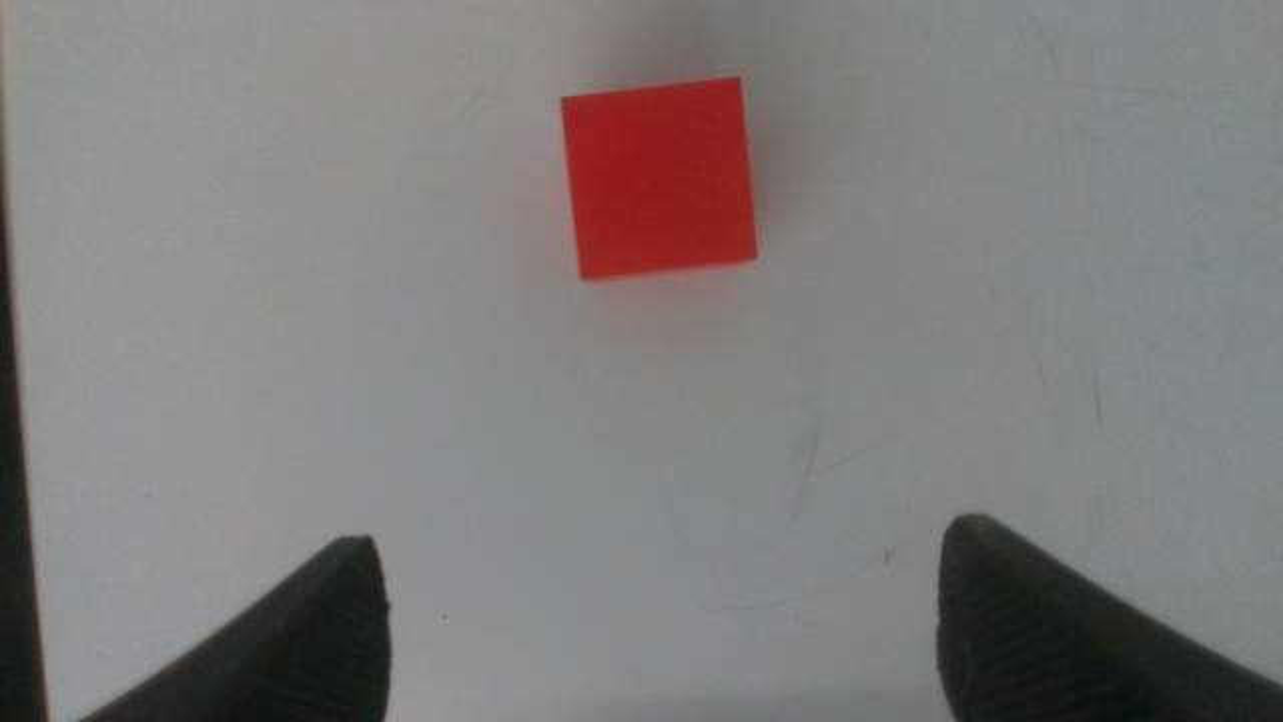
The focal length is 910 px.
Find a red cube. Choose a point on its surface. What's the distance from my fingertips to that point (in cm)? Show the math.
Where the fingertips would meet: at (671, 598), depth ≈ 11.9 cm
Red cube: at (660, 177), depth ≈ 24.2 cm
Forward = object depth - fingertip depth = 24.2 - 11.9 = 12.3 cm
Right of the fingertips ≈ 0.1 cm
Down from the fingertips ≈ -8.0 cm
Straight-line distance = √(forward² + right² + down²) = √(12.3² + 0.1² + (-8.0)²) = 14.7 cm
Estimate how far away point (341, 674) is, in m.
0.10
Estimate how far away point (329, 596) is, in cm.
9.9
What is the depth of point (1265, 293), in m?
0.29
